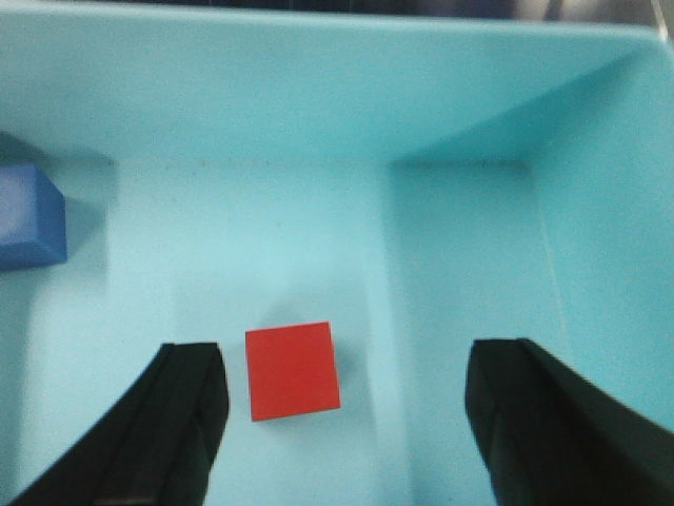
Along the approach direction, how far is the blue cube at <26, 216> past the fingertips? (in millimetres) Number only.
105
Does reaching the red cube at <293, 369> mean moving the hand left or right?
left
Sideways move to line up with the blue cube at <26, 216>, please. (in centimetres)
left 12.8
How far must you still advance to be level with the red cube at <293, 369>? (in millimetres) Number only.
73
